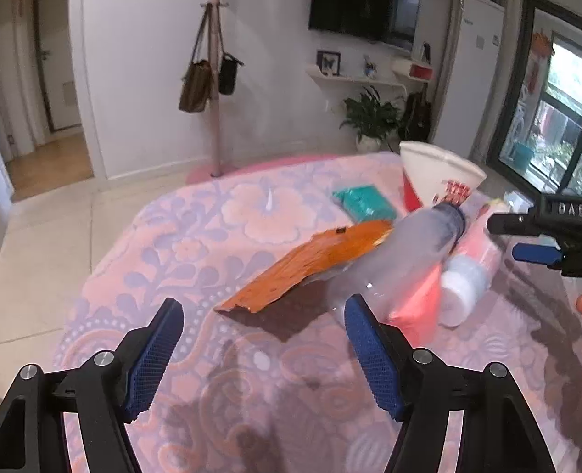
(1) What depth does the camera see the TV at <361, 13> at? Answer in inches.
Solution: 57.5 in, roughly.
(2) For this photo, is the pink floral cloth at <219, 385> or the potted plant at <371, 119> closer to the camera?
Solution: Closer: the pink floral cloth
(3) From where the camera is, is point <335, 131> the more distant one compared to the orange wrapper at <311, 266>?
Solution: yes
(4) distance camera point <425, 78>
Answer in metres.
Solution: Approximately 2.043 m.
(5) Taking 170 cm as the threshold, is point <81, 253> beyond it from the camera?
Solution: no
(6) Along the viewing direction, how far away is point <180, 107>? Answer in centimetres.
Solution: Depth: 115.5 cm.
